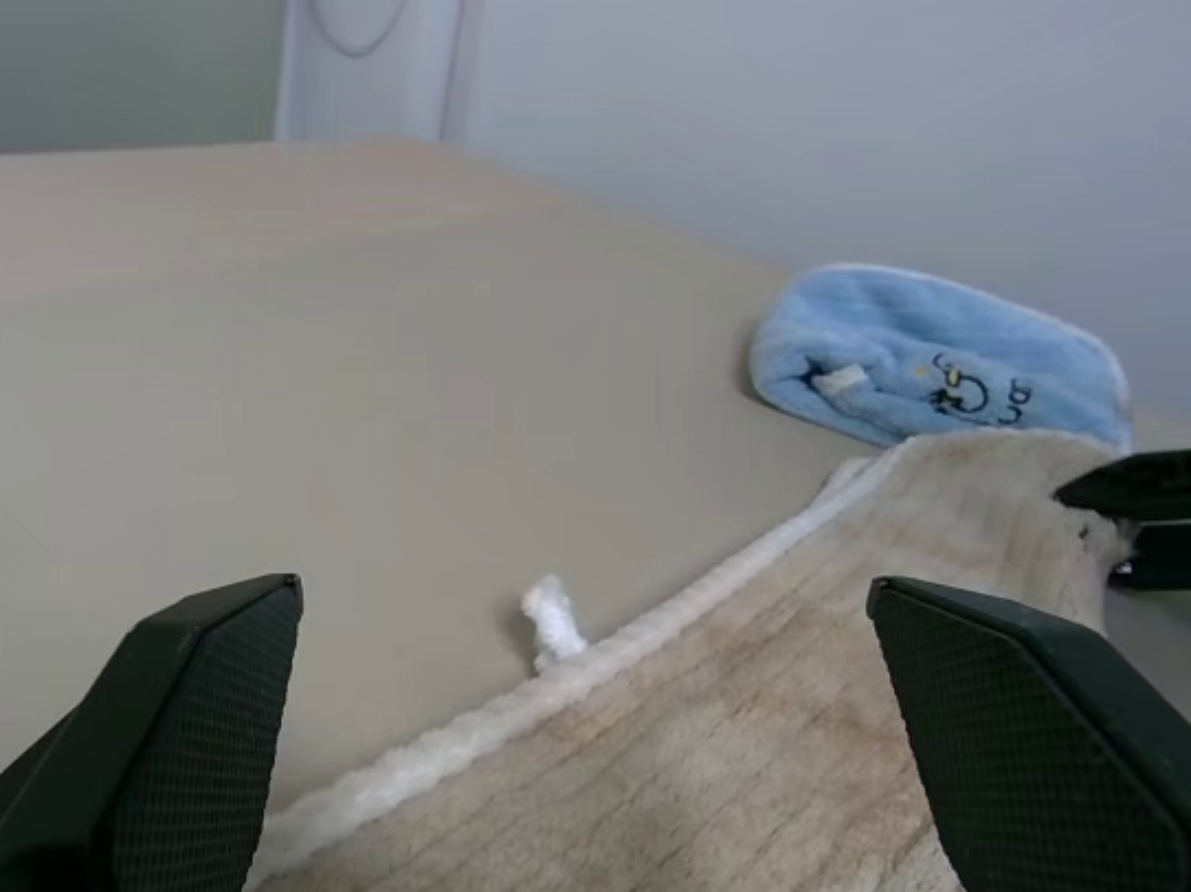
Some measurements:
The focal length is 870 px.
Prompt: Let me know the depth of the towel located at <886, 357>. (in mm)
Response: 365 mm from the camera.

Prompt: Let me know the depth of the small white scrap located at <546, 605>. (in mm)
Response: 224 mm from the camera.

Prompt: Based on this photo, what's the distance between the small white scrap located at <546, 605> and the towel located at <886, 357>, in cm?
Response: ~22.7 cm

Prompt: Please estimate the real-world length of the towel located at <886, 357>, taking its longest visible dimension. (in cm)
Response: It measures roughly 15.3 cm.

